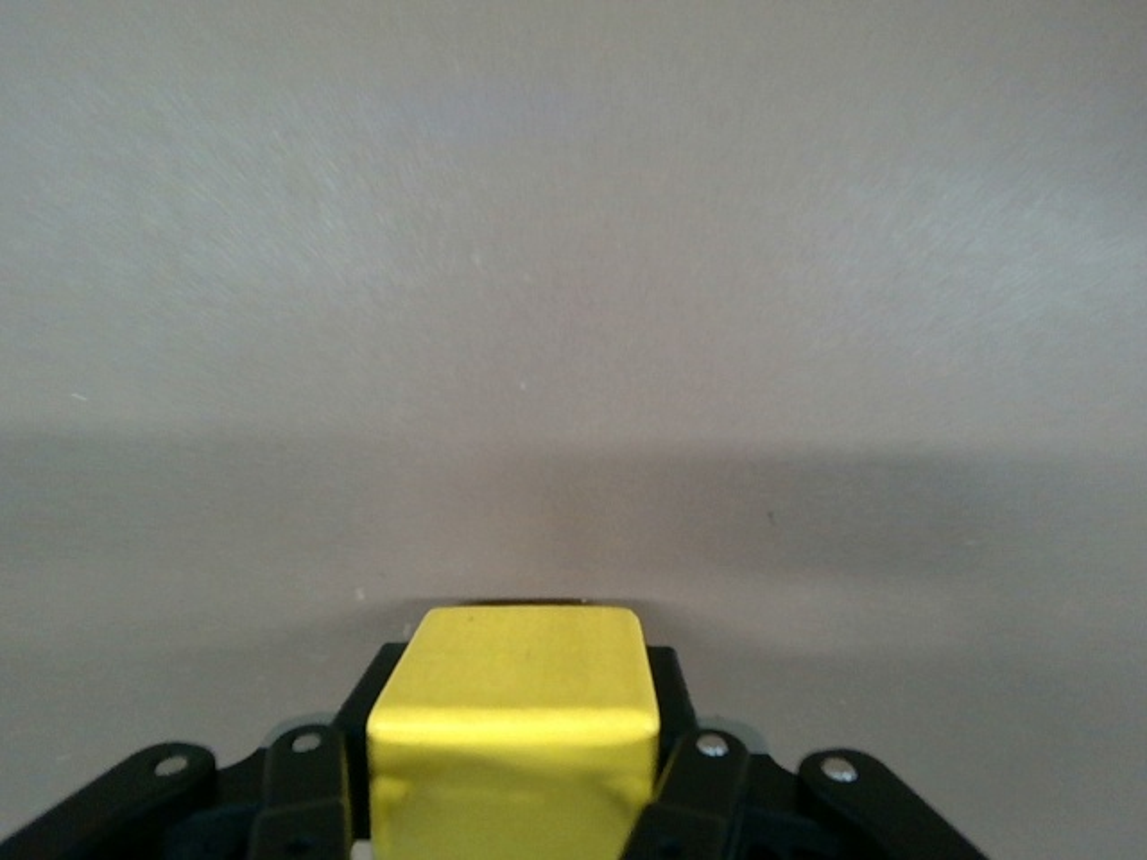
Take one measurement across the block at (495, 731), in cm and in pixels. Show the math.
True span ≈ 5.0 cm
Edge pixels: (366, 731), (658, 731)
Span in the image = 658 - 366 = 292 px
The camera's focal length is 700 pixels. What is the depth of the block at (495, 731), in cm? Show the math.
Distance = focal length * true span / span in the image = 700 * 5.0 / 292 = 12.0 cm
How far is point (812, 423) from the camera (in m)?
0.172
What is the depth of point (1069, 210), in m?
0.168
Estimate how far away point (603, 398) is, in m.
0.170
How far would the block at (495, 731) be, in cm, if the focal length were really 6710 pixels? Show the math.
Distance = focal length * true span / span in the image = 6710 * 5.0 / 292 = 114.9 cm
